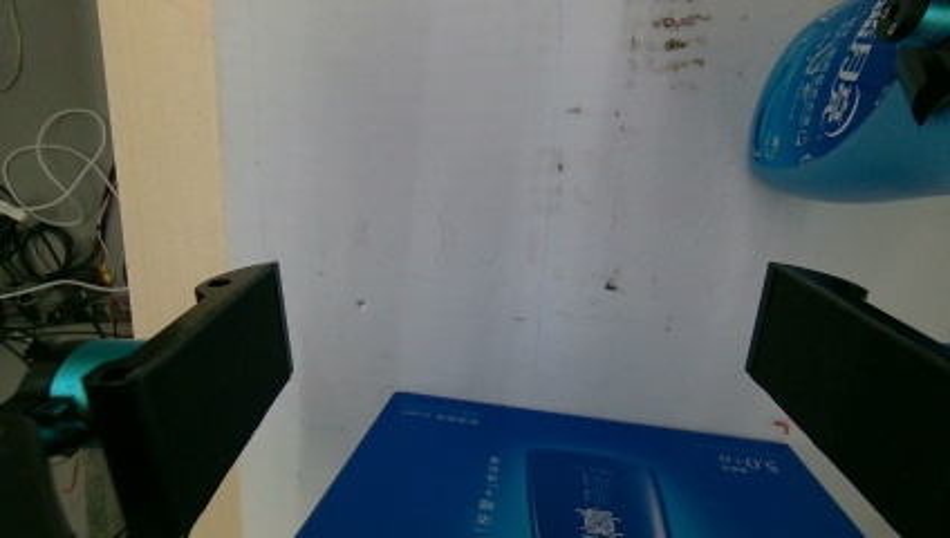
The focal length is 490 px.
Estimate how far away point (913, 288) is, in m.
0.267
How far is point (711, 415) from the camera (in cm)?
29.7
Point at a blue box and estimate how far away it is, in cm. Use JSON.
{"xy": [467, 469], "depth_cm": 24.3}
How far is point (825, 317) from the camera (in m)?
0.080
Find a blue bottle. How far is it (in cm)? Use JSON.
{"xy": [843, 149], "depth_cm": 18.1}
